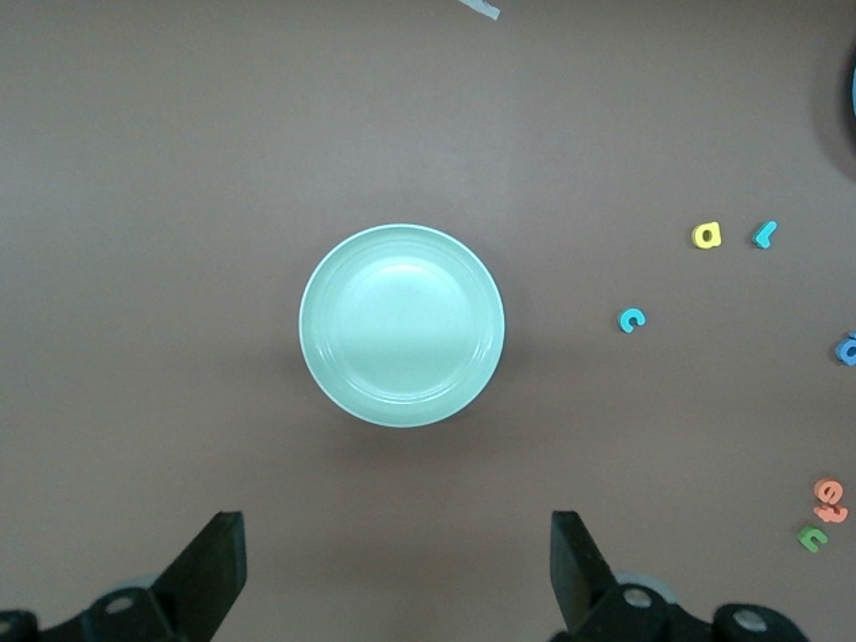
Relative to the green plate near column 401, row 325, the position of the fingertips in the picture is lower.
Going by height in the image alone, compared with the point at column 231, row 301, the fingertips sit lower.
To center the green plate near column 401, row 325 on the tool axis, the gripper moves 0.8 inches to the left and 1.3 inches up.
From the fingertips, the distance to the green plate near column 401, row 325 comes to 14.2 inches.
